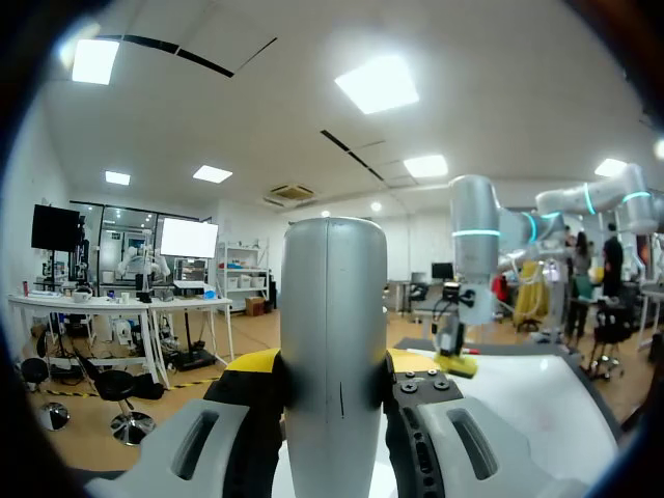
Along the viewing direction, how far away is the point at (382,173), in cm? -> approximately 344.5 cm
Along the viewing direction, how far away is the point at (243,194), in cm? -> approximately 424.1 cm
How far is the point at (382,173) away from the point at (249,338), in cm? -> approximately 332.8 cm
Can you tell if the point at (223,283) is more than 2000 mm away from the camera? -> yes
